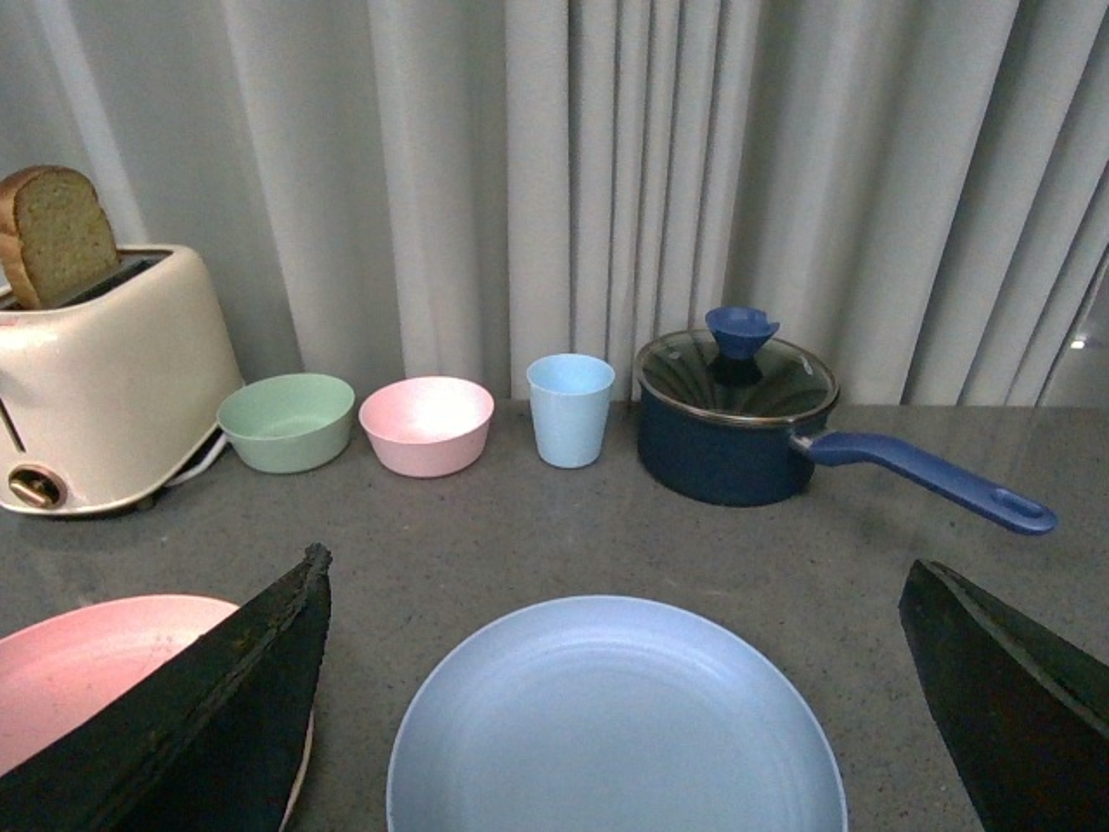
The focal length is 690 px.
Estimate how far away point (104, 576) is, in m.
0.486
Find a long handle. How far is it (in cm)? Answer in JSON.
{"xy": [936, 477], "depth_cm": 44.5}
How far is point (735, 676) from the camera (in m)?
0.402
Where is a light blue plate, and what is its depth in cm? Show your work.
Pixel: (616, 728)
Edge pixels: (406, 713), (811, 713)
Size in the image = 811 - 406 = 405 px
Real size ≈ 21.4 cm
Distance from the camera = focal length × real size / size in the image = 690 × 21.4 / 405 = 36.5 cm
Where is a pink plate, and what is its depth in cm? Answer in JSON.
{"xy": [89, 666], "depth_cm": 39.9}
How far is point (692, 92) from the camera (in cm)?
54.9
